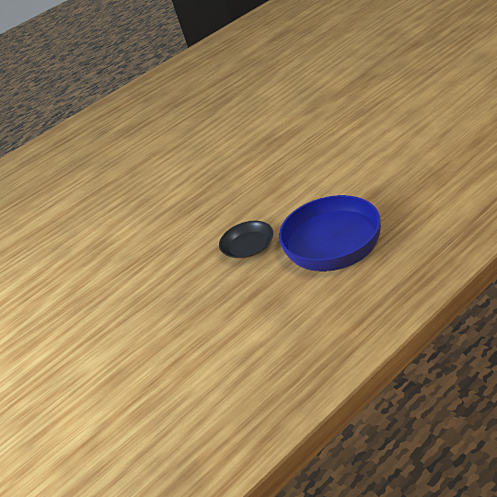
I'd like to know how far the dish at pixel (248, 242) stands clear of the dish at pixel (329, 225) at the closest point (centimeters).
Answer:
1.1 cm.
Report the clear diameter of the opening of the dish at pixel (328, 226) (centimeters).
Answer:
10.5 cm.
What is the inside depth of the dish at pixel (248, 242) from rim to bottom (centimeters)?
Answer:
0.8 cm.
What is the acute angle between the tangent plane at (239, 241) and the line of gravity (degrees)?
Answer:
89 degrees.
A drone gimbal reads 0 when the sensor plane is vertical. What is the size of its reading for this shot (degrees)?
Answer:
37 degrees.
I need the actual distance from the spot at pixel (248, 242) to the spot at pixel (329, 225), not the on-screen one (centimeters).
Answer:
9.5 cm.
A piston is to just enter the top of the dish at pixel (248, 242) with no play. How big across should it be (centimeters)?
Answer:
6.1 cm.
